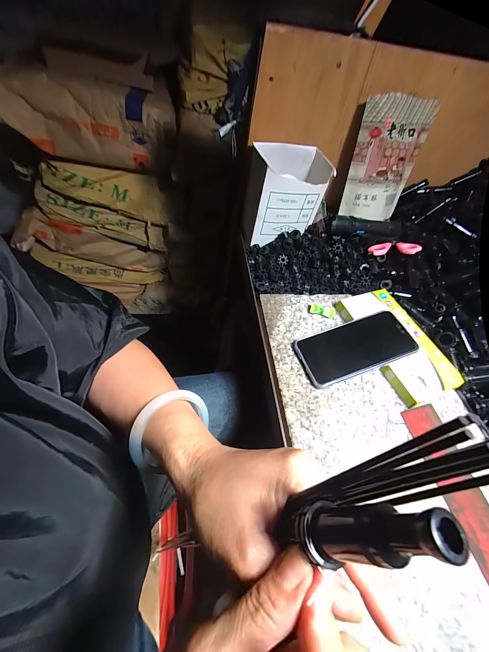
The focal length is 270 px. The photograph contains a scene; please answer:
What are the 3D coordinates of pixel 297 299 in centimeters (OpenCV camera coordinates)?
(8.7, -4.3, 44.4)

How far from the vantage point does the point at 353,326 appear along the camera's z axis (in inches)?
15.50

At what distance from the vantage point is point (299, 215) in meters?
0.491

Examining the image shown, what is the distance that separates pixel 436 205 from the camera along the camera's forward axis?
0.541 m

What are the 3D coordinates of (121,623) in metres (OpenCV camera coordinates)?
(-0.113, 0.272, 0.247)

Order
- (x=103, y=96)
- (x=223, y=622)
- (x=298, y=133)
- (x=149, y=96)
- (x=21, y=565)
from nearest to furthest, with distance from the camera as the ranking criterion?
(x=223, y=622)
(x=21, y=565)
(x=298, y=133)
(x=103, y=96)
(x=149, y=96)

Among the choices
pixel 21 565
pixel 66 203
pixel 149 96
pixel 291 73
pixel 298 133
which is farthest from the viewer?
pixel 66 203

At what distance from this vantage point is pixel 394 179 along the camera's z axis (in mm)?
497

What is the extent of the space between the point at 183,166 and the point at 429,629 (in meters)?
1.027

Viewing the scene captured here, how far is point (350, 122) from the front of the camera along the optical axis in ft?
1.532

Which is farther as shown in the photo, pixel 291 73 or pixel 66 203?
pixel 66 203

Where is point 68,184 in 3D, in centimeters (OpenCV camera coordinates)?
(-58.1, -46.6, 89.2)

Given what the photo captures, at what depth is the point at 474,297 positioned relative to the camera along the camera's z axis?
460mm

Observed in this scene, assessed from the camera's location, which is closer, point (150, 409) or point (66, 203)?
point (150, 409)

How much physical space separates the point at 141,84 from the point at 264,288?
81.0cm

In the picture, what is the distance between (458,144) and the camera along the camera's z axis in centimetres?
53.6

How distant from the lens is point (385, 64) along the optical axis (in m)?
0.398

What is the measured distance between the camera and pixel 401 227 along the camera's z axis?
0.529 meters

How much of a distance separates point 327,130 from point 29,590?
0.668 meters

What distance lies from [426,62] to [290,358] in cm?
49.5

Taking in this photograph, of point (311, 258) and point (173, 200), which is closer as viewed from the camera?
point (311, 258)

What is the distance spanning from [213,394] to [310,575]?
0.347 metres

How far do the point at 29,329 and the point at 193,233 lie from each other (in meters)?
0.882
